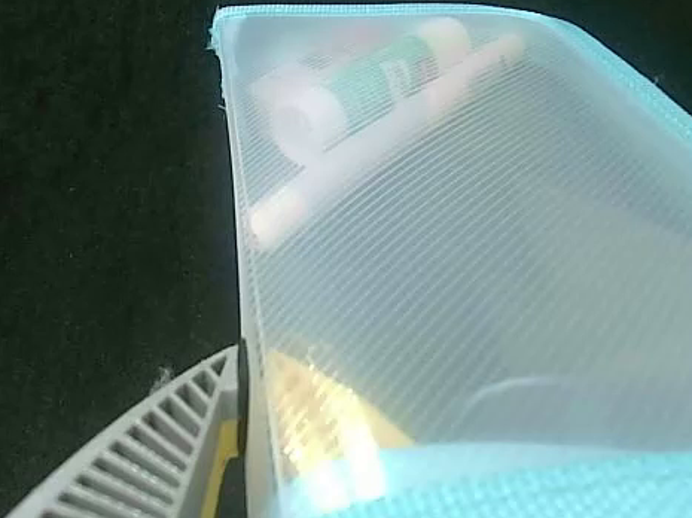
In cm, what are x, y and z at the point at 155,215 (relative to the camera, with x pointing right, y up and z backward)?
(-6.7, 1.6, -23.7)

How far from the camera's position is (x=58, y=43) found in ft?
0.806

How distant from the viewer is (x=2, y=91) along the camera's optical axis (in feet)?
0.789

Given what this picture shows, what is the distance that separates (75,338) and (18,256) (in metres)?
0.035

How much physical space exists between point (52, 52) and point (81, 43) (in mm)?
11

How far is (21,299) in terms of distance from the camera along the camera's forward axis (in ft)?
0.745

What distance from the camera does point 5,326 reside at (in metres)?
0.225

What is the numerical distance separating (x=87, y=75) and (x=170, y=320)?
9.5 cm

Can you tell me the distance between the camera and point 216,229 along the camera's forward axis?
23.8cm

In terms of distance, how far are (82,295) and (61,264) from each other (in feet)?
0.044

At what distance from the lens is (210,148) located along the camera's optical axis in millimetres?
243

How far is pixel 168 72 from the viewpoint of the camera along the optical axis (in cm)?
24.7

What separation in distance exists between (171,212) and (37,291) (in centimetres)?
5.3

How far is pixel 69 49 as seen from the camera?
24.5 cm

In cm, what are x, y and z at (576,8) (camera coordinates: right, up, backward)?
(8.9, 9.7, -26.9)

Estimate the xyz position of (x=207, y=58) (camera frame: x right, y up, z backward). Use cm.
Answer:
(-5.1, 7.4, -25.0)

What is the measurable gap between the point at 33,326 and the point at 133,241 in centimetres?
4.4

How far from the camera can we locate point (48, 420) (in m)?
0.220
